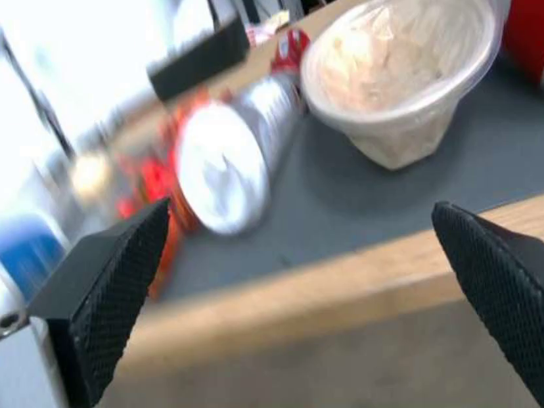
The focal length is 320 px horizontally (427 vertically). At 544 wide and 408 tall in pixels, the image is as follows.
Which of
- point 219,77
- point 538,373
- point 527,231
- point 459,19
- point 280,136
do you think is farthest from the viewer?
point 219,77

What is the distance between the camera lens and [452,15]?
25.9cm

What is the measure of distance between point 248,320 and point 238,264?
0.05 metres

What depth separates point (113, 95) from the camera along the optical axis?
0.91 m

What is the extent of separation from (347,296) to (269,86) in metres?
0.21

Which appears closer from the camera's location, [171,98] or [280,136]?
[280,136]

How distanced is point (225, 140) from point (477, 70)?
0.603 ft

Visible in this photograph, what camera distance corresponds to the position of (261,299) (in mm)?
250

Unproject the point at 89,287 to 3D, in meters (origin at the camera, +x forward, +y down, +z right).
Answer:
(0.077, 0.015, -0.044)

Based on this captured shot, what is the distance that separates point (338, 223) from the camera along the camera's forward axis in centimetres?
26.4

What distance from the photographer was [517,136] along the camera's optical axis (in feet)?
0.77

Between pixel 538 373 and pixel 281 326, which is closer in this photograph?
pixel 538 373

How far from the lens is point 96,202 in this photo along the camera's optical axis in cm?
53.8

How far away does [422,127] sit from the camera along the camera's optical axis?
8.81 inches

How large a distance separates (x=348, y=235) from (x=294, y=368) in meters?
0.09

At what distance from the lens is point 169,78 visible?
2.505ft

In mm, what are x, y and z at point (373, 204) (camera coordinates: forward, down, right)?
(259, 0, 82)

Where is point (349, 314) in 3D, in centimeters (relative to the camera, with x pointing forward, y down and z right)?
(22.3, 5.8, 5.4)

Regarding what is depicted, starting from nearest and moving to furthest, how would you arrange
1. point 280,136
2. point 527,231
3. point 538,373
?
point 538,373, point 527,231, point 280,136

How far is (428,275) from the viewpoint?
7.91 inches

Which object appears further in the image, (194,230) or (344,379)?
(194,230)

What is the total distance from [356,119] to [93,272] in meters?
0.17

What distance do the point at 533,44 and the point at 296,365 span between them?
0.26m
